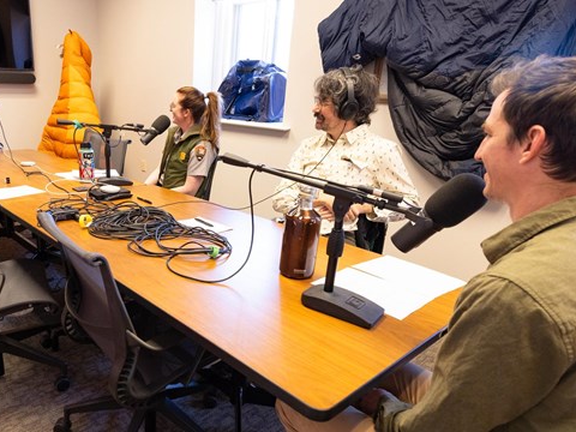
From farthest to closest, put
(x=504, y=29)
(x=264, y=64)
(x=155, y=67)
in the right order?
(x=155, y=67)
(x=264, y=64)
(x=504, y=29)

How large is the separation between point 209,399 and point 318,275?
0.84 meters

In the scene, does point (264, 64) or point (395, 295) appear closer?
point (395, 295)

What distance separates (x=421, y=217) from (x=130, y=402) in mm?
953

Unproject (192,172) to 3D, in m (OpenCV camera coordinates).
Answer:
(-0.55, -0.25, 2.41)

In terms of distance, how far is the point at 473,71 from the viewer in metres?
2.15

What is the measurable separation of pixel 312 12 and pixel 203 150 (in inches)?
50.9

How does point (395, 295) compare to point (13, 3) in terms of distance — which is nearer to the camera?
point (395, 295)

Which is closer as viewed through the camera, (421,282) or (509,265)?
(509,265)

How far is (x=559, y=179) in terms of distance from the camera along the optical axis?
2.44 feet

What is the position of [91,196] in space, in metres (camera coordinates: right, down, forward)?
(-0.94, -0.09, 2.00)

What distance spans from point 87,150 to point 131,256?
129 centimetres

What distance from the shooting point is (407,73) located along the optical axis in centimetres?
237

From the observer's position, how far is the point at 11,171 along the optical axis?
2.59 metres

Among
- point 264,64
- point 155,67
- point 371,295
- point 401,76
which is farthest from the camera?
point 155,67

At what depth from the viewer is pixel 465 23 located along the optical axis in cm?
217

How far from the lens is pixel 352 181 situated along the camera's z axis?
73.7 inches

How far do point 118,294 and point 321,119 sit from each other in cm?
121

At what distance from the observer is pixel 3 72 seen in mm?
4134

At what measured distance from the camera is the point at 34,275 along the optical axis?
178 centimetres

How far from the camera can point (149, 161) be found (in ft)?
14.7

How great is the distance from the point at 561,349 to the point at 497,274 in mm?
130

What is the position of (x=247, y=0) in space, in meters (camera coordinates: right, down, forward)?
(-0.35, -1.84, 3.62)
